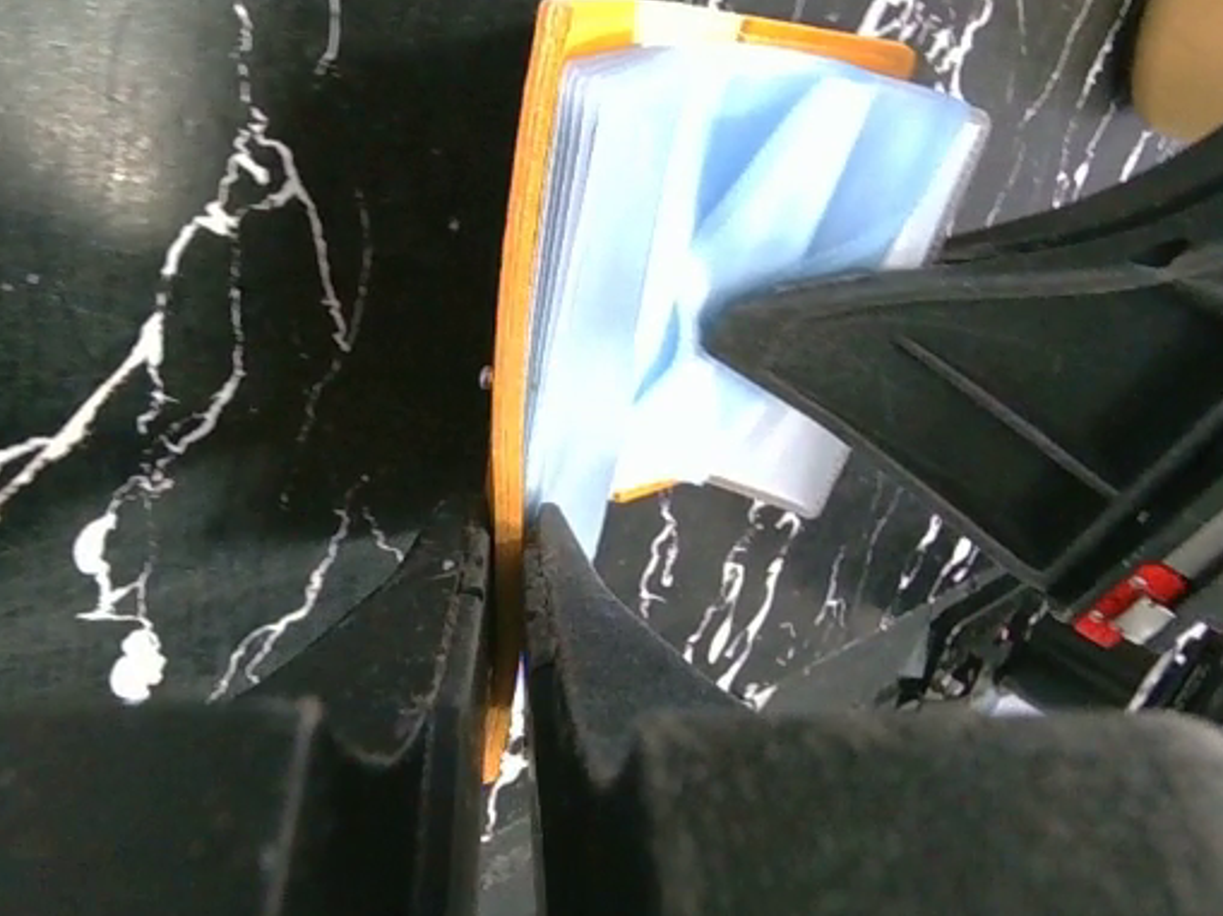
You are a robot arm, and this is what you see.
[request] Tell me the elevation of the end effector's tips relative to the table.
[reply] 3.6 cm
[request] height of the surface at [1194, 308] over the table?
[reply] 8.3 cm
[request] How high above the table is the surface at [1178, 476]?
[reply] 9.2 cm
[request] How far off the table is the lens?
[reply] 12.7 cm
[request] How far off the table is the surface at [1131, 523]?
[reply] 8.9 cm
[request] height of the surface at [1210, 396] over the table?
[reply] 9.0 cm
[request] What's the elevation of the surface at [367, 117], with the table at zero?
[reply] 0.0 cm
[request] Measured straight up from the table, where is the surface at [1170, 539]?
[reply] 9.6 cm
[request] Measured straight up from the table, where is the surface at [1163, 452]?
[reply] 8.7 cm
